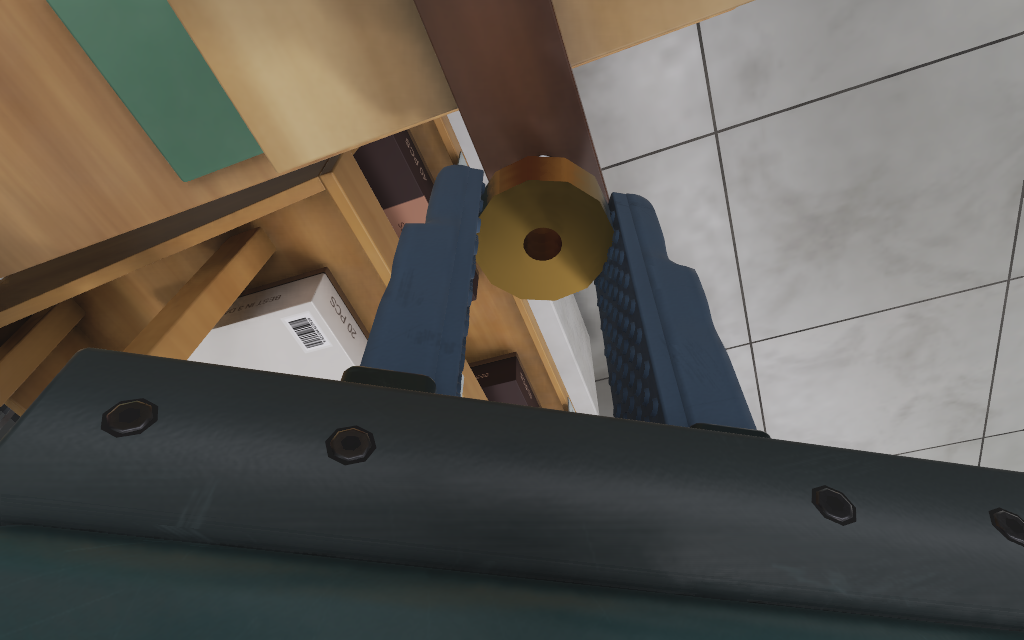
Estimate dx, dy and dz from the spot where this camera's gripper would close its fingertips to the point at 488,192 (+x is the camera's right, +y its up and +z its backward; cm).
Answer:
(-1.2, 0.3, 1.4)

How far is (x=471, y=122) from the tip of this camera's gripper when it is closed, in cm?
3.2

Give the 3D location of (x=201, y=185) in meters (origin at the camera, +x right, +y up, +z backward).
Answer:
(-0.209, 0.091, -0.414)

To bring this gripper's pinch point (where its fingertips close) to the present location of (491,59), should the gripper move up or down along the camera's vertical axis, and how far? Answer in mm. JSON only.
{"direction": "up", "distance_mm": 38}

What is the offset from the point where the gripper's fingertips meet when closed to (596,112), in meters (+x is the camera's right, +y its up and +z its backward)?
(0.163, 0.391, -1.081)

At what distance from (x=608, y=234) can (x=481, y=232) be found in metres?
0.028

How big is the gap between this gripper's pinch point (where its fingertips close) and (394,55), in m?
0.057

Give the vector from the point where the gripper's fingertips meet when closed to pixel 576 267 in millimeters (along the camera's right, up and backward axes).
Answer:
(8, -13, 9)

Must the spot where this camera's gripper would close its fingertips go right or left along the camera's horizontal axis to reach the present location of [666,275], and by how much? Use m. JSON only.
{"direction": "right", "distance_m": 0.023}

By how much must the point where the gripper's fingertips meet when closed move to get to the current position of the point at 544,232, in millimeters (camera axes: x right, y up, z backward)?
(1, -4, 0)

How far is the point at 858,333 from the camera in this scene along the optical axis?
5.166 ft

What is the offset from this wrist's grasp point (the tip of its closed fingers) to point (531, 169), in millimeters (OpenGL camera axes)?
(-3, 7, 19)

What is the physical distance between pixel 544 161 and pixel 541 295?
0.102 ft

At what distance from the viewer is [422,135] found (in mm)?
858

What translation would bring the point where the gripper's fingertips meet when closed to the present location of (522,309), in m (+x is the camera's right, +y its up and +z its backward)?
(0.010, -0.008, -0.862)

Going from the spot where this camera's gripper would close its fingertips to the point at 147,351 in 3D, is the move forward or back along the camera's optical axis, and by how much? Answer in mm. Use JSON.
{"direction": "forward", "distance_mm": 275}

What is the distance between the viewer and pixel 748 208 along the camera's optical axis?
1359mm

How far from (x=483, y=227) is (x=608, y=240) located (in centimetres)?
2.8

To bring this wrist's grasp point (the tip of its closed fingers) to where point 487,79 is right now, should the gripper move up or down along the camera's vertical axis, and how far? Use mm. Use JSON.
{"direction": "up", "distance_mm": 34}

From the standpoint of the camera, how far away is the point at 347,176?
0.487 metres
